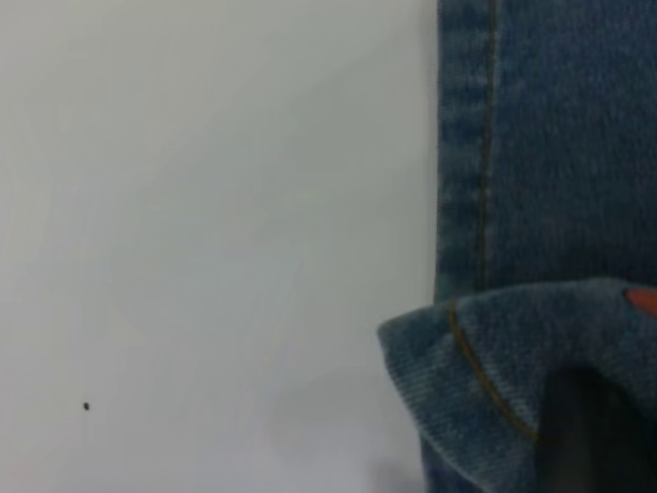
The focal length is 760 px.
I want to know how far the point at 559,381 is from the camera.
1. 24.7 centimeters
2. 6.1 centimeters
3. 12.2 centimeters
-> 3. 12.2 centimeters
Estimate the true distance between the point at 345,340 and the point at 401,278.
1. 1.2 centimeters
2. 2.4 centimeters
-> 2. 2.4 centimeters
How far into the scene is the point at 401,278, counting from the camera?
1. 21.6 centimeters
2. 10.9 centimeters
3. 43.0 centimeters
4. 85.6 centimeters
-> 1. 21.6 centimeters
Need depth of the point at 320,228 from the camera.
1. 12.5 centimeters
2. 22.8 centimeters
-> 2. 22.8 centimeters
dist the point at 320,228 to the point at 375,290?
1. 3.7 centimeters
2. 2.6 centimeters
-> 2. 2.6 centimeters
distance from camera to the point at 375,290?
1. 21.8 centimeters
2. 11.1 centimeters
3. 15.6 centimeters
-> 1. 21.8 centimeters
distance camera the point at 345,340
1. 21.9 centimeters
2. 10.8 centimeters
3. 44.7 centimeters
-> 1. 21.9 centimeters
